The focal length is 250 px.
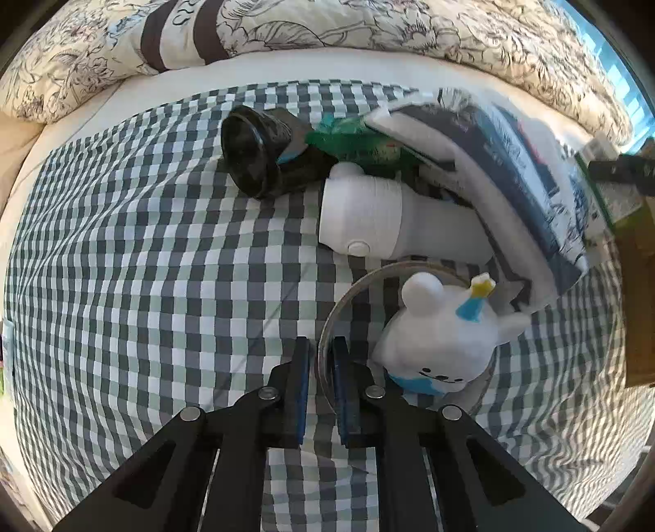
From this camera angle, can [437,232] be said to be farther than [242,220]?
No

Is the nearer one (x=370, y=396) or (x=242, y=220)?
(x=370, y=396)

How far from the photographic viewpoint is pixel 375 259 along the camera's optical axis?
0.13 m

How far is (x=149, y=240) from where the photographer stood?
0.442 feet

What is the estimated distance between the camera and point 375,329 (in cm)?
12.4

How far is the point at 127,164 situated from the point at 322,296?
0.20 m

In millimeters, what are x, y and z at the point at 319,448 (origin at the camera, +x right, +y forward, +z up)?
(0, 109, -87)

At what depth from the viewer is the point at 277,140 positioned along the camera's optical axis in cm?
11.5

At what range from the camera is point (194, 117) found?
16.0 cm

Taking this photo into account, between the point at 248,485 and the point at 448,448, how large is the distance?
0.06 m

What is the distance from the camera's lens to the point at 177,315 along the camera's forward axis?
0.12m

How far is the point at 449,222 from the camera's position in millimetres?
112

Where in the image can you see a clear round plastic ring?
[327,332]

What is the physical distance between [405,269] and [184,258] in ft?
0.40

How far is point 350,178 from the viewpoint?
114 mm

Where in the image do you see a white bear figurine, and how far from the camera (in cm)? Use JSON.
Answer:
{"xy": [442, 339], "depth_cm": 8.7}

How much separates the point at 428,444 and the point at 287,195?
0.14 meters

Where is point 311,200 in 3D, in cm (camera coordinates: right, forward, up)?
(-0.5, 14.0, 4.5)

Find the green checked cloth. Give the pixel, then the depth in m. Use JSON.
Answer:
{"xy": [163, 266], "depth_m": 0.131}
